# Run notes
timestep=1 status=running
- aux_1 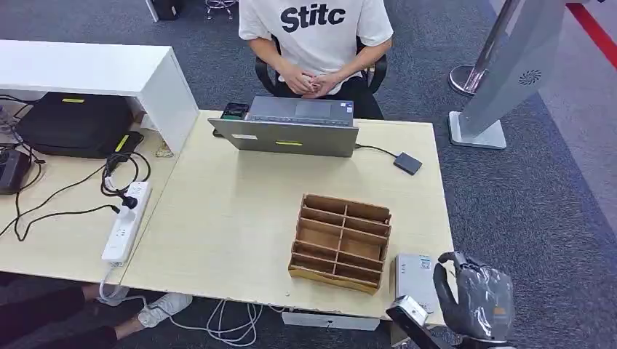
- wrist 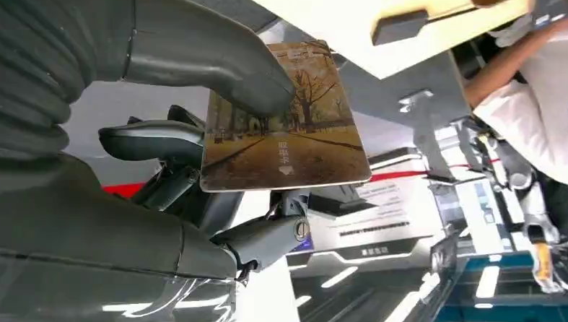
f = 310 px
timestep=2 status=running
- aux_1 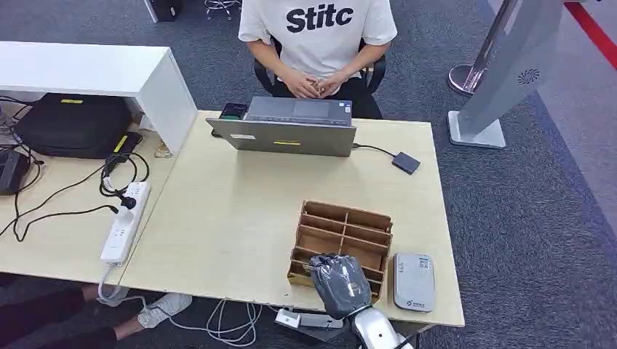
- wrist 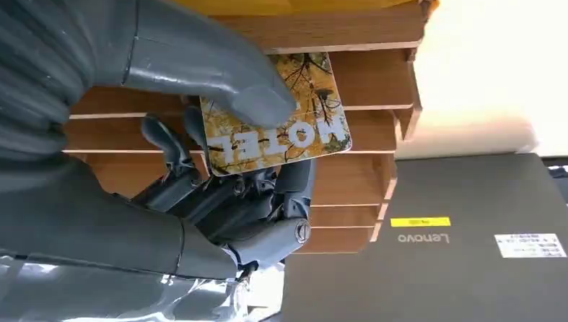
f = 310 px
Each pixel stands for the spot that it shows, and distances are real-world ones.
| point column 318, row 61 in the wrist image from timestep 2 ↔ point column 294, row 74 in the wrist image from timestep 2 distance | 1.3 centimetres |
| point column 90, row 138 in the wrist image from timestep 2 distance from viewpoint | 19.7 centimetres |
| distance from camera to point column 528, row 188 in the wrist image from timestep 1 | 148.6 centimetres |
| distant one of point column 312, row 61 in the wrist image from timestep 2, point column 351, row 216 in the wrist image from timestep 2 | Point column 351, row 216 in the wrist image from timestep 2 |
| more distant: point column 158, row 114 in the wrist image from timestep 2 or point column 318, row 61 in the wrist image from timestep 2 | Point column 158, row 114 in the wrist image from timestep 2 |
